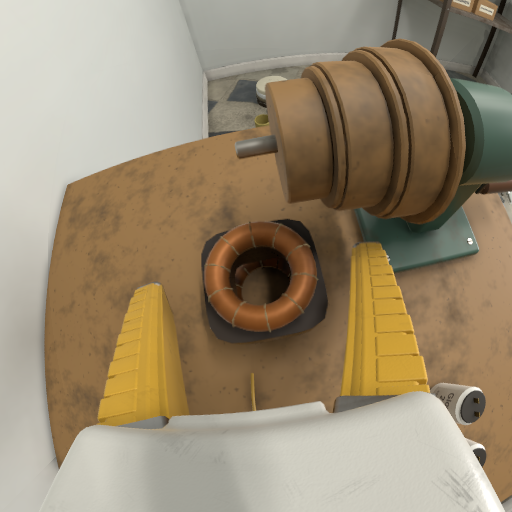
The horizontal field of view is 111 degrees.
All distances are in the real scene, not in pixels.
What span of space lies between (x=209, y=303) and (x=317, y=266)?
0.268 ft

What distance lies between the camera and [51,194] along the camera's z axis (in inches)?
11.76

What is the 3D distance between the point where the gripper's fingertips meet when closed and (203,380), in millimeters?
114

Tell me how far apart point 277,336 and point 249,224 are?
7.9cm

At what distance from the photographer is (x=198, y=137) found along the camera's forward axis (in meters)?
1.319

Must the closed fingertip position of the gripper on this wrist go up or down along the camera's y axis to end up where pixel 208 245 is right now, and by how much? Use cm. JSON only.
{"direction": "up", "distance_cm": 2.5}

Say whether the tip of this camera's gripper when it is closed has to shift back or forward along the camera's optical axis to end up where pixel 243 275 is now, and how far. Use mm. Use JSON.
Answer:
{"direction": "forward", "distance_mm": 58}

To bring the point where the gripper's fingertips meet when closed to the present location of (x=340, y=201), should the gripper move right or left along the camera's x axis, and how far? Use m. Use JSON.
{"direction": "right", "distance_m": 0.040}

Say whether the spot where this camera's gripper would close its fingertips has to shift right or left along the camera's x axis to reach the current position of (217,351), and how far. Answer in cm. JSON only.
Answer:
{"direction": "left", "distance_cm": 3.5}

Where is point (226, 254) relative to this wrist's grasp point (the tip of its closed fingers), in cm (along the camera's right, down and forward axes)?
(-2.1, -1.8, 1.1)

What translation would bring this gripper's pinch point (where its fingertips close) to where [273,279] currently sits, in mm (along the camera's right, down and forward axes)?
(14, 4, 70)

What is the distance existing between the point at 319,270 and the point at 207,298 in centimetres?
8.3

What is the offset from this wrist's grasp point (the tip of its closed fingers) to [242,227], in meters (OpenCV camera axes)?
(-0.011, -0.037, 0.014)

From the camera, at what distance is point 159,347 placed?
0.316ft

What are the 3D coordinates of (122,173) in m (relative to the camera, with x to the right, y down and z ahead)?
(-0.180, -0.111, 0.315)

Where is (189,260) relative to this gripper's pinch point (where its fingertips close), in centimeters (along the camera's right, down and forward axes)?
(-6.7, -1.3, 8.8)

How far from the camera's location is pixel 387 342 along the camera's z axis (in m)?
0.069

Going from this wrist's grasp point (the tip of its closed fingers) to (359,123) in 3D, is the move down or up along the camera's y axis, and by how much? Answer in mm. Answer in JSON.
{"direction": "up", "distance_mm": 70}

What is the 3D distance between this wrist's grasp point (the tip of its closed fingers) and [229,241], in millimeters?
35

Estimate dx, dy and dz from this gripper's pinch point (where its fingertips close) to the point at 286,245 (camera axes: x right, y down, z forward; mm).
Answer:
(19, -24, 7)
